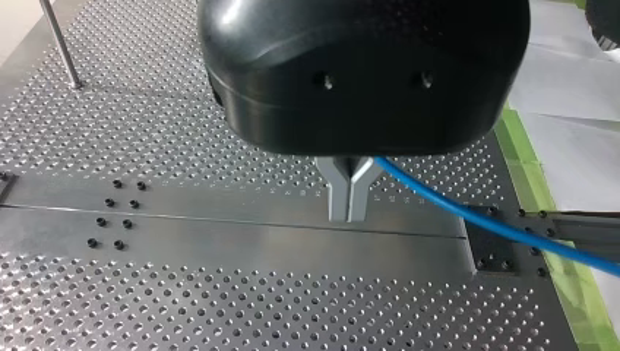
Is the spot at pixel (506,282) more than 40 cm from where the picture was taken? Yes.
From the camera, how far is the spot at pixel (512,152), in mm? ~670 mm.
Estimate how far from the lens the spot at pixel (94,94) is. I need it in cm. ~68 cm.
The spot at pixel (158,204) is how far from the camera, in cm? ~56 cm.
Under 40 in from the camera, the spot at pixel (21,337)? Yes.
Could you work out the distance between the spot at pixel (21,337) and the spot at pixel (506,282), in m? ~0.52 m.
